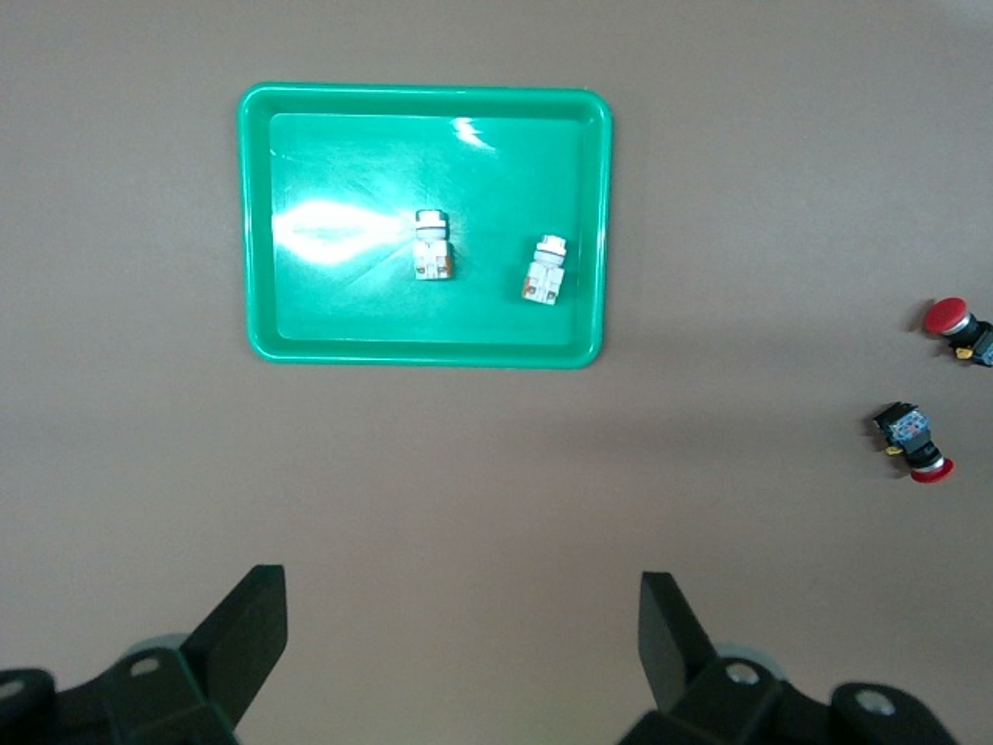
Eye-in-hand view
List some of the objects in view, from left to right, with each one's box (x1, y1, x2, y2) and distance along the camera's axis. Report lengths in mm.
- green plastic tray: [239, 84, 611, 368], 567 mm
- white toy figure: [414, 210, 452, 279], 549 mm
- white toy figure: [521, 234, 566, 304], 549 mm

